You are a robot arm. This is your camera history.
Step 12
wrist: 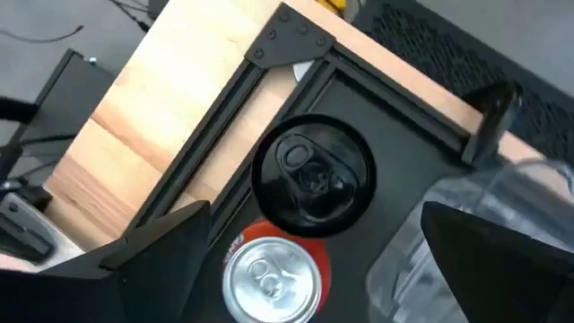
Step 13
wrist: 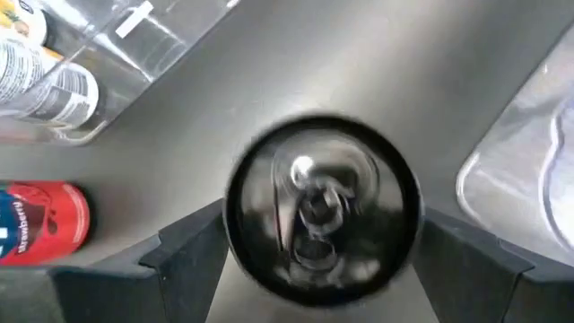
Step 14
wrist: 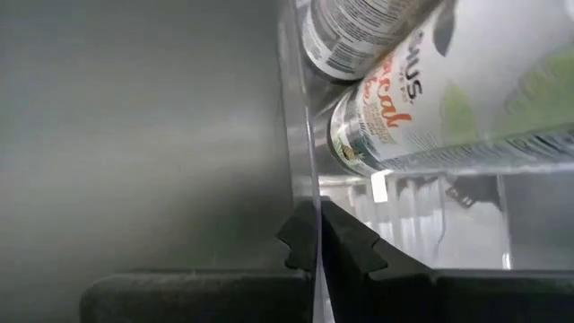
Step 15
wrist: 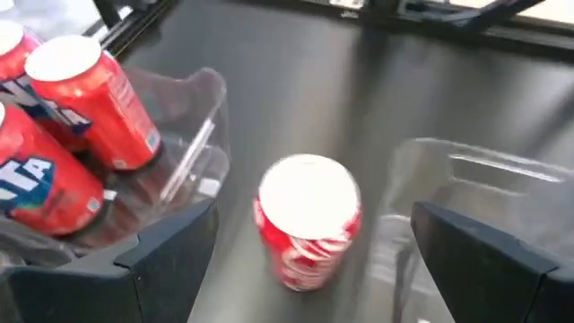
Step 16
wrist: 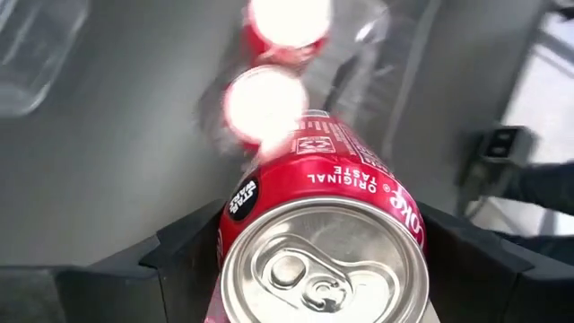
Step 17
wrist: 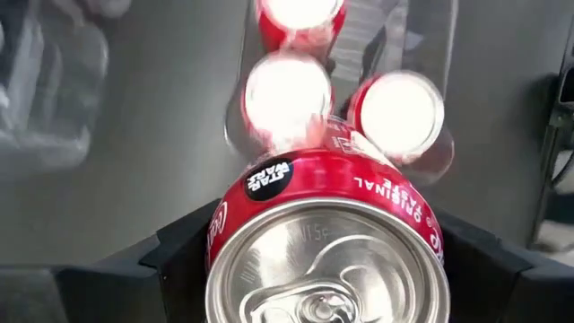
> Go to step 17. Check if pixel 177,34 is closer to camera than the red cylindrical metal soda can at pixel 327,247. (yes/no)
No
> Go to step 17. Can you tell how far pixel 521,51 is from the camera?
That's 12.7 in.
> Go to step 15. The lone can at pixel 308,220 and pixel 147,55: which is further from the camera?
It's pixel 147,55.
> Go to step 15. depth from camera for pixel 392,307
Its depth is about 9.8 in.
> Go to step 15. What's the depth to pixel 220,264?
That's 10.6 in.
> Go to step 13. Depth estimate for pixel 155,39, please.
Pixel 155,39 sits about 10.1 in away.
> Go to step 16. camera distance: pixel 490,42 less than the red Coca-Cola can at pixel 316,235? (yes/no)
No
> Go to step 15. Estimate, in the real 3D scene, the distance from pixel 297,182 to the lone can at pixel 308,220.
roughly 1.0 in
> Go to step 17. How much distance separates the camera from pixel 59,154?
The camera is 12.1 in from pixel 59,154.
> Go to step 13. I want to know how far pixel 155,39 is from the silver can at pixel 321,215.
approx 9.9 in
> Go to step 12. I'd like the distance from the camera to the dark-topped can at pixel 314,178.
Somewhere near 5.0 in.
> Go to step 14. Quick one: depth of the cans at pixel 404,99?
Roughly 4.0 in from the viewpoint.
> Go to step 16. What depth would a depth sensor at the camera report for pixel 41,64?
Depth: 11.6 in.
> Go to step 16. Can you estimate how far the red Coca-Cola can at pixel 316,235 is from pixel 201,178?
About 10.8 in apart.
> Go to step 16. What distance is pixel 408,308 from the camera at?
Its depth is about 3.1 in.
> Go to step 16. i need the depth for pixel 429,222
Roughly 3.4 in from the viewpoint.
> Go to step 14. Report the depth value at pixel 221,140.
Approximately 7.2 in.
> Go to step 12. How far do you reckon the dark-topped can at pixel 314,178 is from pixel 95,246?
My estimate is 10.5 in.
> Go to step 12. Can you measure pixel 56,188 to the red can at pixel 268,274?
roughly 10.8 in
